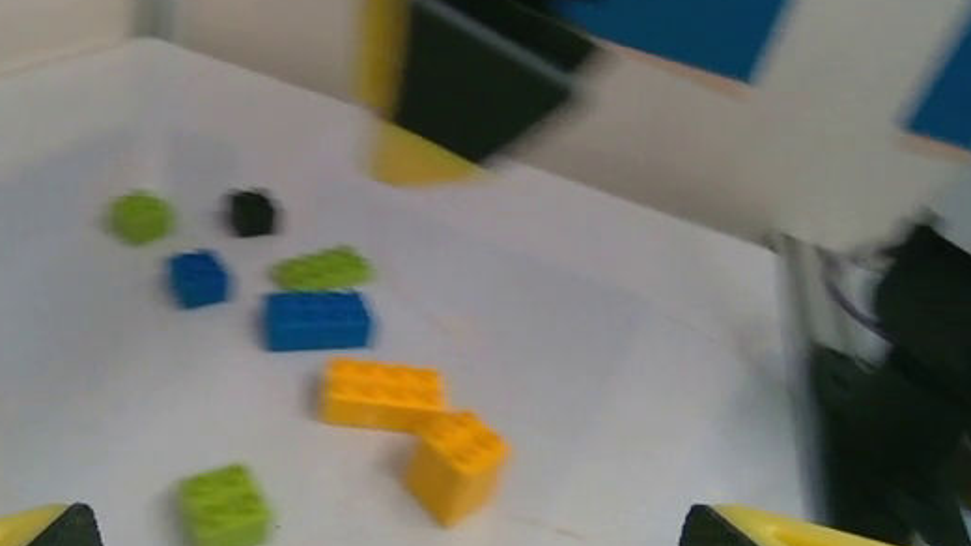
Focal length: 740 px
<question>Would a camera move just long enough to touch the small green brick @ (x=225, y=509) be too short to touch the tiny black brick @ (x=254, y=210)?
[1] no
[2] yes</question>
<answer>[2]</answer>
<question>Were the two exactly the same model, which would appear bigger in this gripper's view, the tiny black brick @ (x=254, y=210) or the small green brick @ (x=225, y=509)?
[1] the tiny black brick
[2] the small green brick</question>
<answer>[2]</answer>
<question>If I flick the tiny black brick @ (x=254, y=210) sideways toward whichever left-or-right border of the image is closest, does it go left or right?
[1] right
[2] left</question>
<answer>[2]</answer>
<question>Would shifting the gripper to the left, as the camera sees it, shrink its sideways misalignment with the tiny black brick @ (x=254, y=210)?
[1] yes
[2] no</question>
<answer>[1]</answer>
